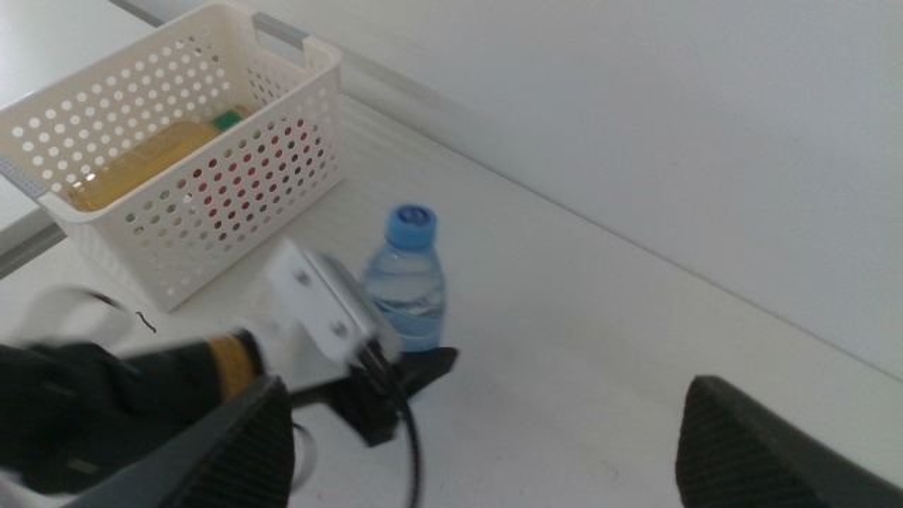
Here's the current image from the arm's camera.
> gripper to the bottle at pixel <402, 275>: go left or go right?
I'd say left.
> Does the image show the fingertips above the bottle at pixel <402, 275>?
No.
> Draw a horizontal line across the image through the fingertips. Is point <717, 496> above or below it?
Point <717, 496> appears below the fingertips in the image.
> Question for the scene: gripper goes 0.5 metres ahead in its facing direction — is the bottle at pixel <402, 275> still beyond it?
no
